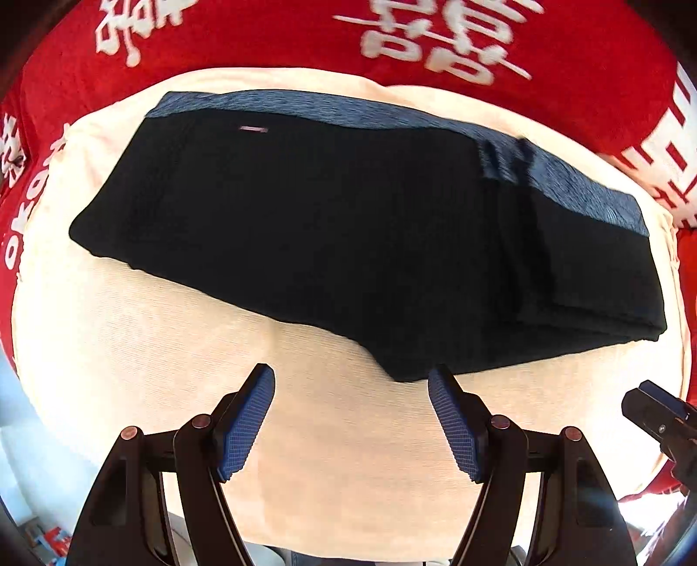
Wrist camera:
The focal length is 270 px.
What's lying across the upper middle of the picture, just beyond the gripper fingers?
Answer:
It's a piece of black clothing with a blue-grey band along one edge, partly folded over at the right.
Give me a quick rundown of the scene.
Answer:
A dark garment is spread out on a rounded, cream cloth-covered surface, with red fabric bearing white characters behind it. Black gripper fingers with blue ribbed pads reach in from the bottom, and part of another similar gripper shows at the right edge.
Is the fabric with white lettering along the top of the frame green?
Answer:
No, it's red.
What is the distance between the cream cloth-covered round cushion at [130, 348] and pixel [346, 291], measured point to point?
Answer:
Estimated: 188 mm.
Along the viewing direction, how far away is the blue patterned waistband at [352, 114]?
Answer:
Depth: 191 mm.
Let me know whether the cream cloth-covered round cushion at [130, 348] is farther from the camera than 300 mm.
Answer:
no
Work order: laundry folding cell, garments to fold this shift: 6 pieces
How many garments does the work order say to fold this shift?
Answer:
6 pieces
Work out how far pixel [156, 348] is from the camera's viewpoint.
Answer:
169 mm from the camera.
